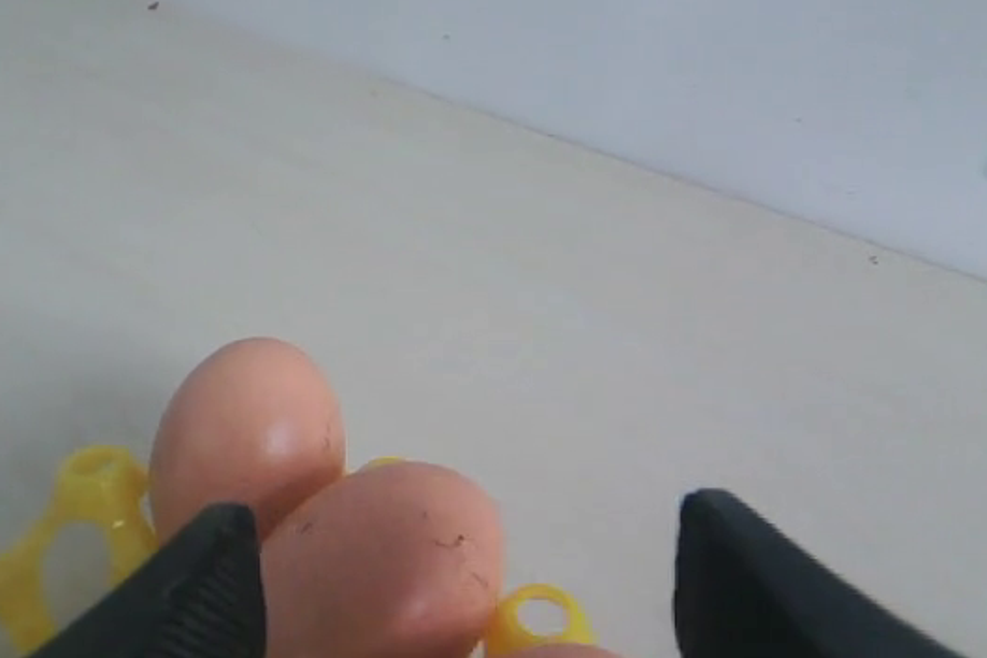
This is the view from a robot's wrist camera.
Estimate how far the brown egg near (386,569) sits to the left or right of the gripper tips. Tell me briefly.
I'd say 0.5 inches to the left.
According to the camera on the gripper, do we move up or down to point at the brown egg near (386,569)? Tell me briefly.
Down, in the camera frame.
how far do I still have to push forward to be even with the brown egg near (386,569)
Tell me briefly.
Estimated 1.4 inches.
